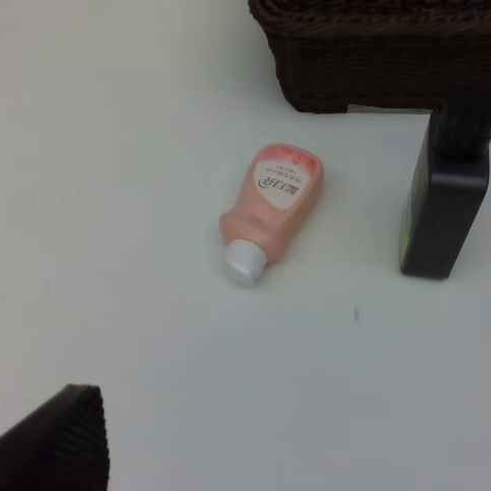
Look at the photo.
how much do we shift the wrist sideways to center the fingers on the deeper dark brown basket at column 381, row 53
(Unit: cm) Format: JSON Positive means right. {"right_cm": 6.8}
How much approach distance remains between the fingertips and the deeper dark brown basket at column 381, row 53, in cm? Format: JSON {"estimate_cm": 38.7}
